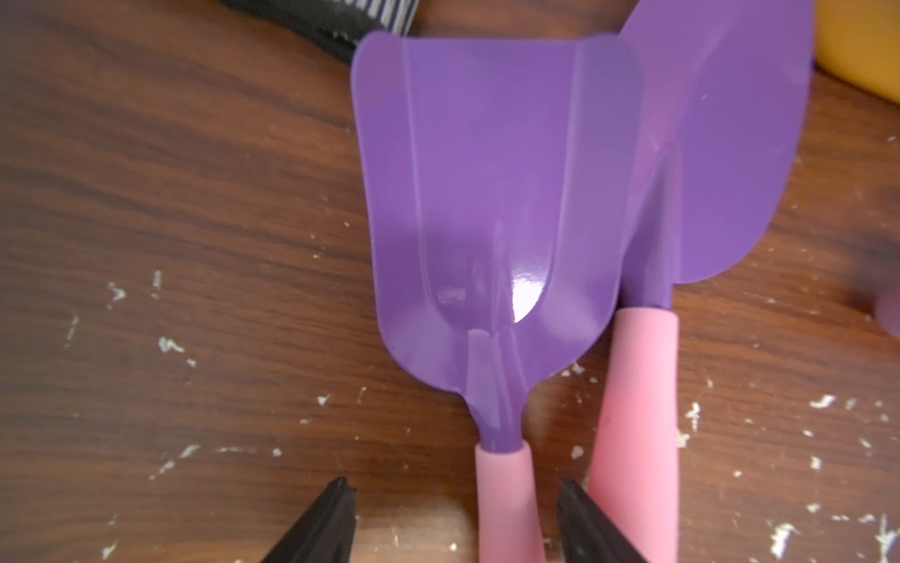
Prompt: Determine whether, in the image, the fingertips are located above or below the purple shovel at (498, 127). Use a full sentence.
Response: In the image, the fingertips are below the purple shovel at (498, 127).

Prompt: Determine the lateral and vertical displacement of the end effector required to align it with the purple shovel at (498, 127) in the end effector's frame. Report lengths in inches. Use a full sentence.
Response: Relative to where the gripper currently aims, the purple shovel at (498, 127) lies 0.5in right and 3.5in up.

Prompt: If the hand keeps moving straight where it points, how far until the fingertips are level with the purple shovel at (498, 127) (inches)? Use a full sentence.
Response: The purple shovel at (498, 127) lies ahead of the gripper tips, along the gripper axis, by 1.2in.

